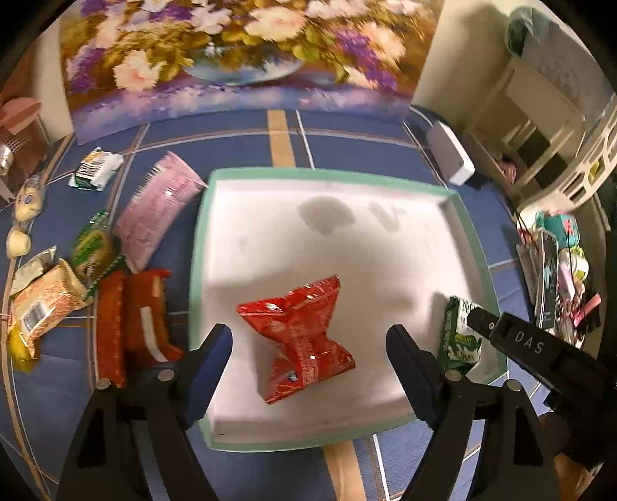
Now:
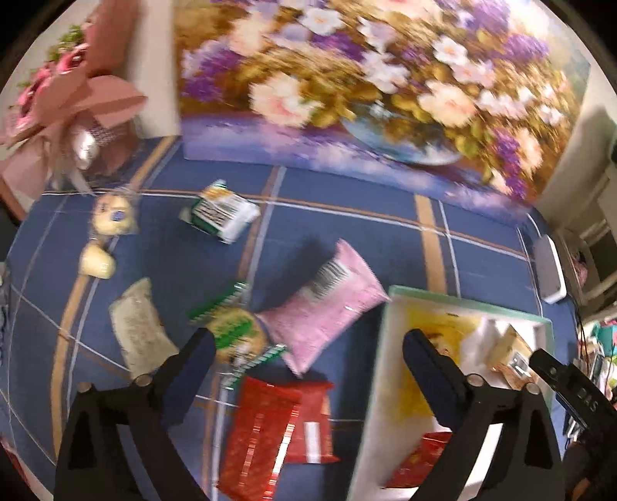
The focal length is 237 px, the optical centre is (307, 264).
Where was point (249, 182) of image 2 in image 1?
[122, 143]
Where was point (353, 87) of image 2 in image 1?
[186, 40]
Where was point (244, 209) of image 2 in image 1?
[111, 159]
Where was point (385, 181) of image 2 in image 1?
[235, 107]
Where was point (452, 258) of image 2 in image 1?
[306, 149]
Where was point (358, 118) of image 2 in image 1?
[196, 62]
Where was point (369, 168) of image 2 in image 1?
[217, 100]
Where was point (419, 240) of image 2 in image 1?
[265, 141]
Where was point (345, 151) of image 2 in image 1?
[193, 92]
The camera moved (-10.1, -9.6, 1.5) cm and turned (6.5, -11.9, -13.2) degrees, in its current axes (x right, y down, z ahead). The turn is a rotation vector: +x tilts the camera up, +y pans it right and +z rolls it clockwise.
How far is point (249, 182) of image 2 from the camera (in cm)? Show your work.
In image 1: (122, 143)
Lens distortion: too large to triangulate
Depth by eye: about 29.2 cm
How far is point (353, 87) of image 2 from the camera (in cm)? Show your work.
In image 1: (186, 40)
Lens distortion: too large to triangulate
Depth by eye: about 21.3 cm
